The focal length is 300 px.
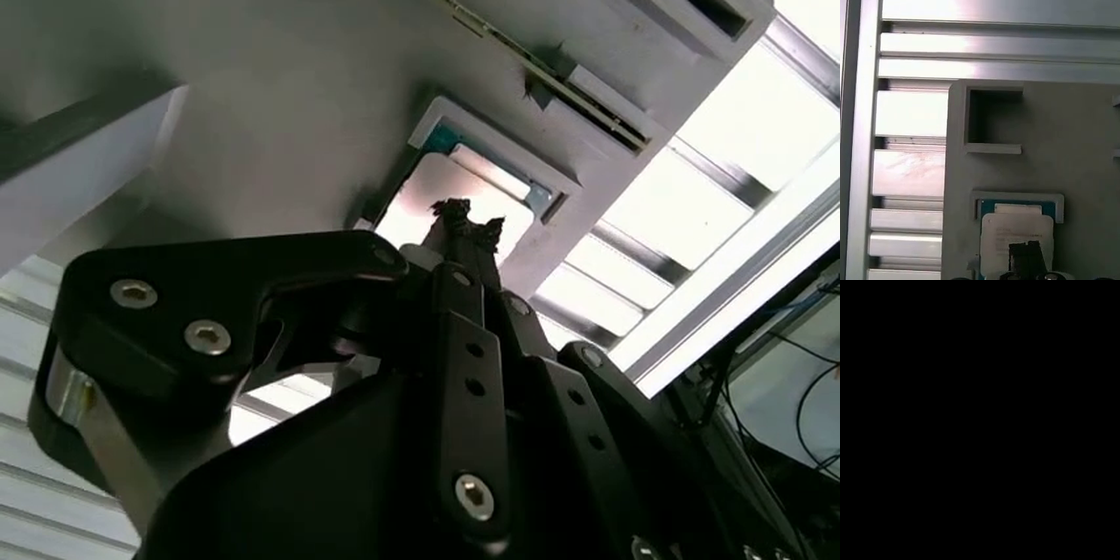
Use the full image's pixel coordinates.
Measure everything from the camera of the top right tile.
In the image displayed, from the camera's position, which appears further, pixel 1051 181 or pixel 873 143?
pixel 873 143

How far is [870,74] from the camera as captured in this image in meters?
0.210

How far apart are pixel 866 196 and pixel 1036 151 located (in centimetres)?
11.8

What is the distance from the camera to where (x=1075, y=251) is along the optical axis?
18.9 cm

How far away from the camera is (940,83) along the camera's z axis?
0.208 meters

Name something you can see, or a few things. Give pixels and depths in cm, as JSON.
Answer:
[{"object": "cpu", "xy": [1016, 228], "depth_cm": 17.8}]

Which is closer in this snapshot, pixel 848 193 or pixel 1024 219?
pixel 1024 219

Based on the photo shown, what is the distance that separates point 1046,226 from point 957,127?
0.274 feet

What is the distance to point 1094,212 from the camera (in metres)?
0.188

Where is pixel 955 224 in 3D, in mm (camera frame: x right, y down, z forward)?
(-15, 54, 195)

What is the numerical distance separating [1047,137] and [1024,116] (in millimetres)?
20

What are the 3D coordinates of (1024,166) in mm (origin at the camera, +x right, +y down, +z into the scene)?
(29, 17, 192)

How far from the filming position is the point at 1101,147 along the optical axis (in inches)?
7.41

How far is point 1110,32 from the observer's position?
0.196m

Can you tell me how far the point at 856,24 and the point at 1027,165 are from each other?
0.153m

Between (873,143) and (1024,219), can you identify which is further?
(873,143)

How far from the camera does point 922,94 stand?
207mm

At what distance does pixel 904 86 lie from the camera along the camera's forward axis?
211 mm
